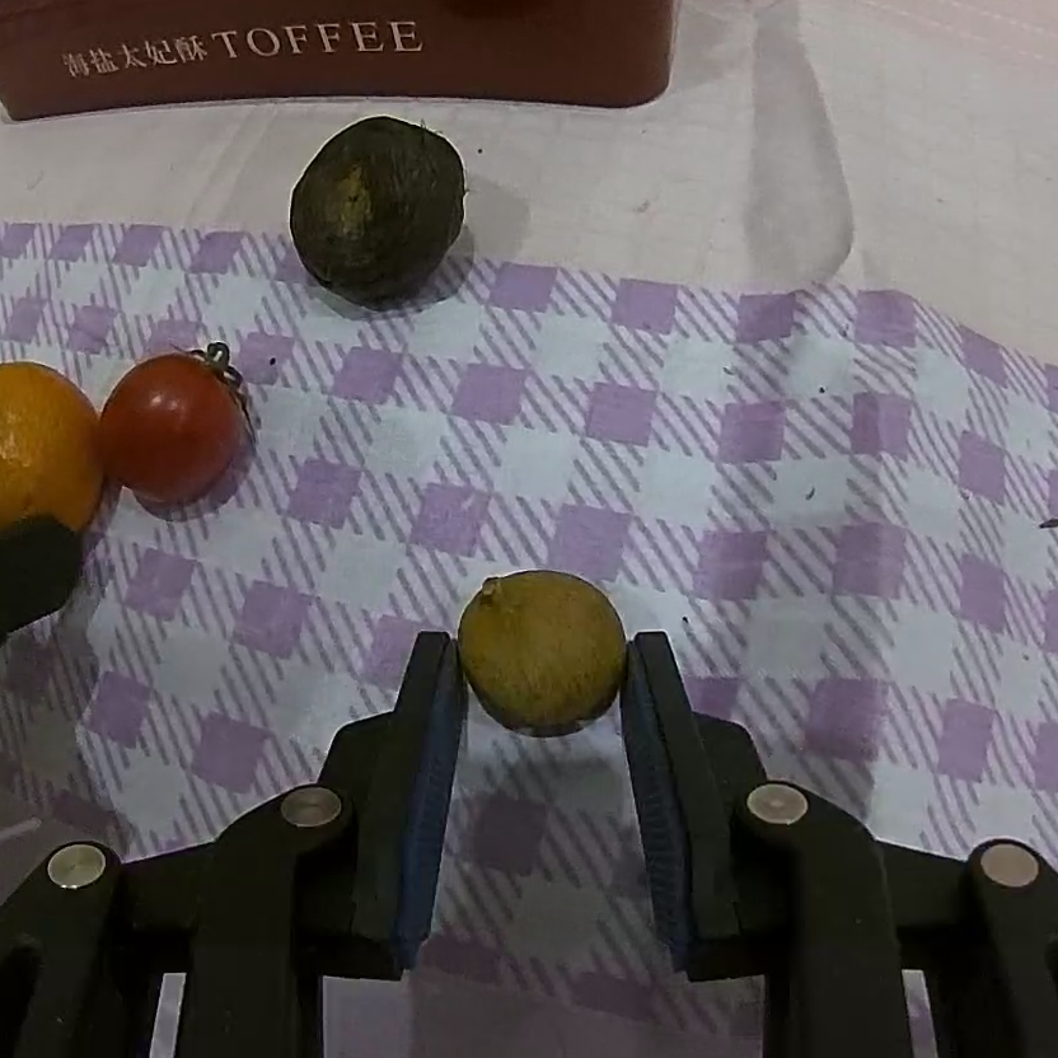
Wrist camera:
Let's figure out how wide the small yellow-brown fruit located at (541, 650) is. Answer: 2.5 cm
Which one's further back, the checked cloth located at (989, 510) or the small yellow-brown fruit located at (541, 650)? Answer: The checked cloth
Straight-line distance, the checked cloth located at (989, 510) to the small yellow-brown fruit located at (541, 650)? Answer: 9.0 cm
